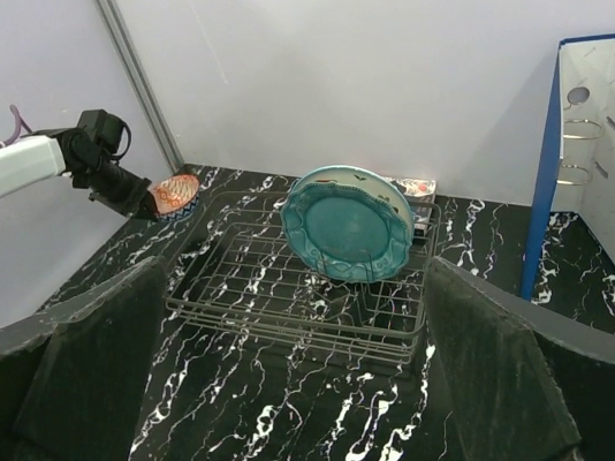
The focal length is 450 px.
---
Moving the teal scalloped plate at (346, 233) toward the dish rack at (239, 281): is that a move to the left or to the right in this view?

left

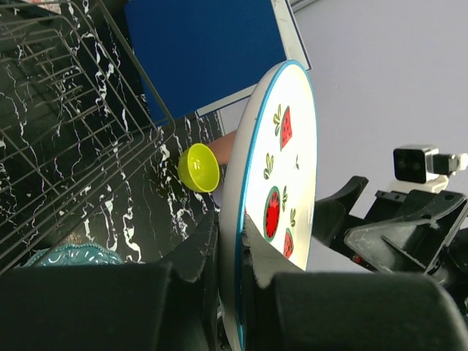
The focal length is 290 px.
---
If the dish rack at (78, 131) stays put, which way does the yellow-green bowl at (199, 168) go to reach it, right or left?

left

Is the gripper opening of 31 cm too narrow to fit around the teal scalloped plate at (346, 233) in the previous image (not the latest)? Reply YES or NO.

NO

